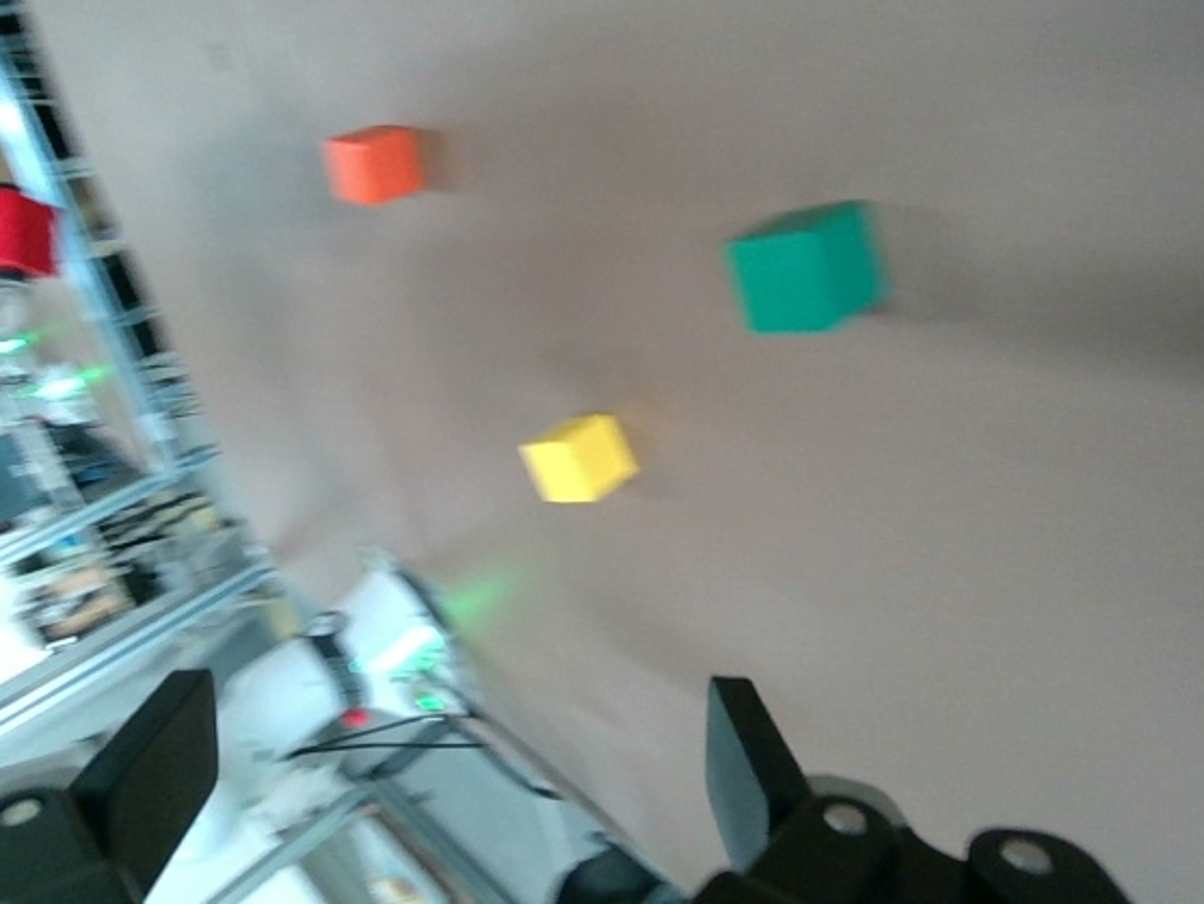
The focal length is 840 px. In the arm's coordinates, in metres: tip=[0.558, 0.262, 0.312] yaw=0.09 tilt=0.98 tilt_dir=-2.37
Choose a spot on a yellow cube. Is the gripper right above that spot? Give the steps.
Yellow cube: pixel (578, 461)
Where the gripper would land: (1093, 210)
Offset right in the image ≈ -0.228 m
Offset up in the image ≈ -0.264 m
Image right, in the arm's axes = (cos(yaw), sin(yaw)) = (cos(0.09), sin(0.09)) = (0.996, 0.090)
Image up, in the arm's axes = (-sin(yaw), cos(yaw)) = (-0.090, 0.996)
Move = offset right · image right + offset up · image up = -0.228 · (0.996, 0.090) + (-0.264) · (-0.090, 0.996) = (-0.203, -0.283) m
Goal = tip + move = (0.558, 0.262) + (-0.203, -0.283) = (0.355, -0.021) m
Length of the move = √((-0.203)² + (-0.283)²) = 0.348 m
Lined up (within 0.02 m)? 0.348 ≥ 0.02, so no
